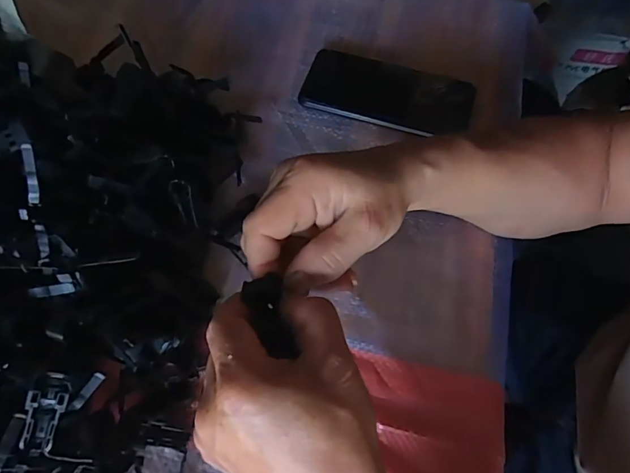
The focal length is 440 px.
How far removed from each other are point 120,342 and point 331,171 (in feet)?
0.576

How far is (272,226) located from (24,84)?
24.9cm

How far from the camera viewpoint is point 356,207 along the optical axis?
24.1cm

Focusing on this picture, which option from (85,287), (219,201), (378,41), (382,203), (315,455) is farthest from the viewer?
(378,41)

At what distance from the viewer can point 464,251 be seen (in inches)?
14.22

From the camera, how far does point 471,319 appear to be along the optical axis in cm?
33.6

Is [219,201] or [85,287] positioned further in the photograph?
[219,201]

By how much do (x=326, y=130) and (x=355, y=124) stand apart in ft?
0.092

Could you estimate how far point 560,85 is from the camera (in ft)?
3.035

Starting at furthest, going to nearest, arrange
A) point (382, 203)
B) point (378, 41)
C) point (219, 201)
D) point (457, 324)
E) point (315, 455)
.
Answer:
point (378, 41) > point (219, 201) > point (457, 324) > point (382, 203) > point (315, 455)

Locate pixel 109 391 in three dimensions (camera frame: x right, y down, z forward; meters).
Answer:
(-0.132, 0.100, 0.280)

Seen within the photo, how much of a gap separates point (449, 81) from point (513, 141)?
0.444ft

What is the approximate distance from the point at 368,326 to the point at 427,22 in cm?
34.8

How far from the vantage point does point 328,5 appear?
49.0cm

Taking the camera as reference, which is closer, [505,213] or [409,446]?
[409,446]

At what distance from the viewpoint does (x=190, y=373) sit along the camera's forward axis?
0.314m

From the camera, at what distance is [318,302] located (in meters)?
0.226

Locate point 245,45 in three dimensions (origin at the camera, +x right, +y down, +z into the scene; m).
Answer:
(-0.072, -0.199, 0.462)

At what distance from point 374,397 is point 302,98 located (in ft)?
0.917

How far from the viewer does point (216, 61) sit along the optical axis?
17.67 inches

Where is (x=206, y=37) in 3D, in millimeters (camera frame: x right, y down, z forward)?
(-115, -210, 471)

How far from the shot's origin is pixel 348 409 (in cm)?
19.3

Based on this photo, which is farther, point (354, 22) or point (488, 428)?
point (354, 22)
